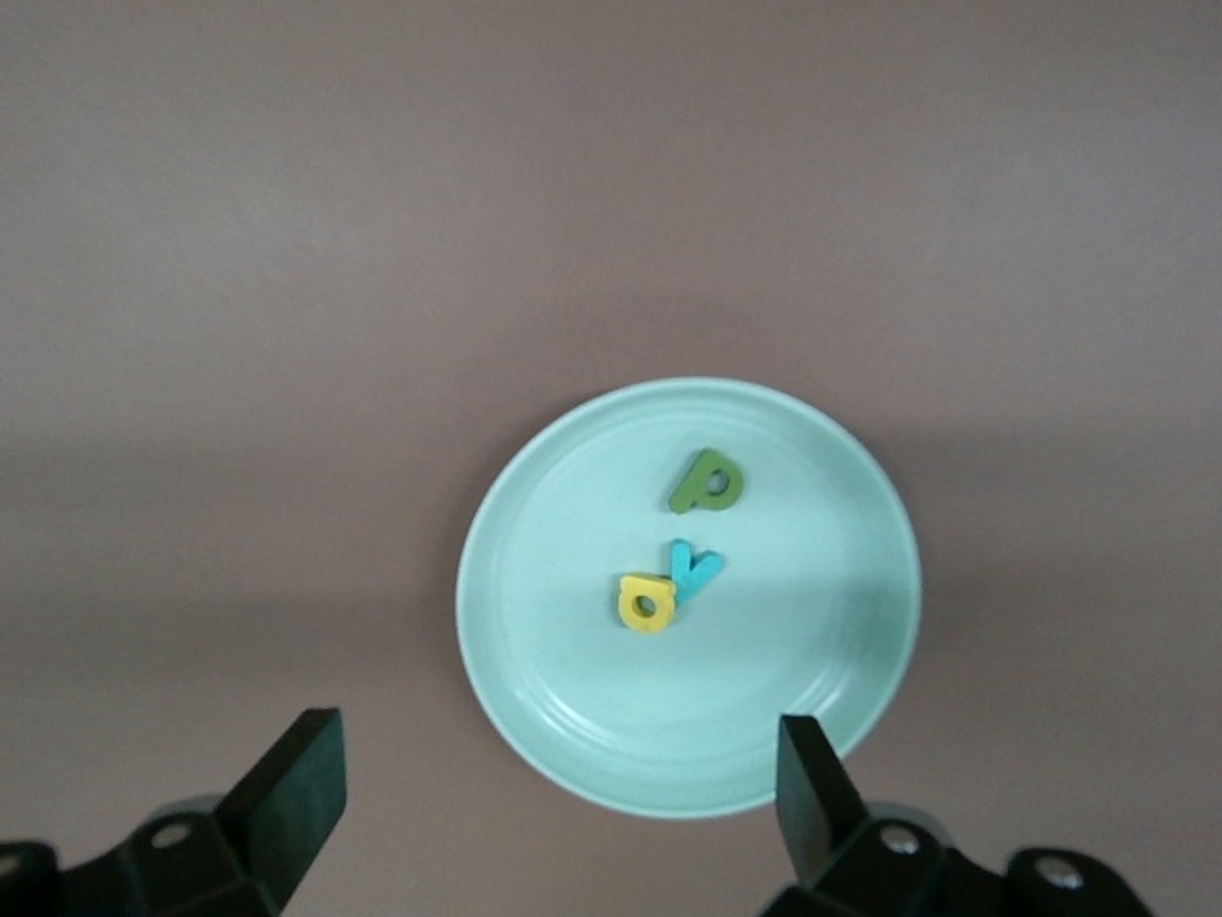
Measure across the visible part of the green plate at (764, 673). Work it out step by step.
Actual span ≈ 19.8 cm
Opposite edges: (487, 716), (886, 476)
Span in the image = √((886 − 487)² + (716 − 476)²) = 466 px
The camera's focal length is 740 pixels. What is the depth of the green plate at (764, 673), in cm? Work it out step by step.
Distance = focal length × actual span ÷ span in the image = 740 × 19.8 ÷ 466 = 31.4 cm
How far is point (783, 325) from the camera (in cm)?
32.1
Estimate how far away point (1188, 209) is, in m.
0.32
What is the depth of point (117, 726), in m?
0.35
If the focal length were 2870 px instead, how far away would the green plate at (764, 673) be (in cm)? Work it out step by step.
Distance = focal length × actual span ÷ span in the image = 2870 × 19.8 ÷ 466 = 121.9 cm
